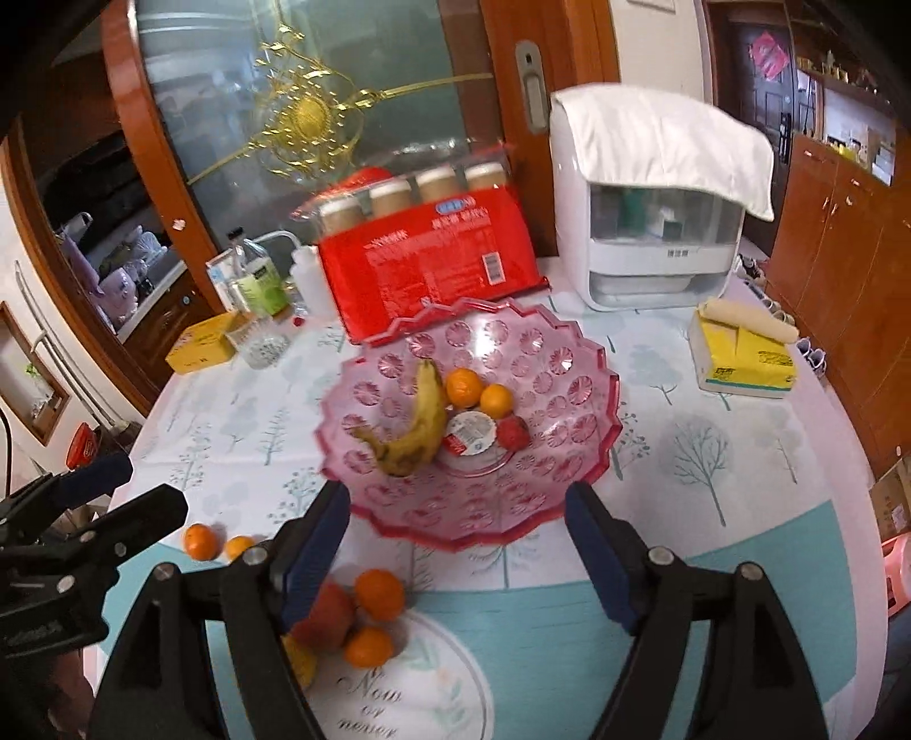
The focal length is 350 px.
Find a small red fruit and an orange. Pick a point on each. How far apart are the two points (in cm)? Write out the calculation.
Small red fruit: at (513, 438), depth ≈ 30.9 cm
Orange: at (377, 589), depth ≈ 22.7 cm
Difference in the image plane ≈ 15.4 cm
Depth difference = 30.9 − 22.7 = 8.2 cm
Total distance = √(difference in the image plane² + depth difference²) = √(15.4² + 8.2²) = 17.4 cm
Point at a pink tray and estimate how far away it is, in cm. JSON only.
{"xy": [491, 497], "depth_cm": 28.3}
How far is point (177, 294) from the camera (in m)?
1.18
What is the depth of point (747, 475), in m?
0.25
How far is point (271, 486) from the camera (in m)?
0.35
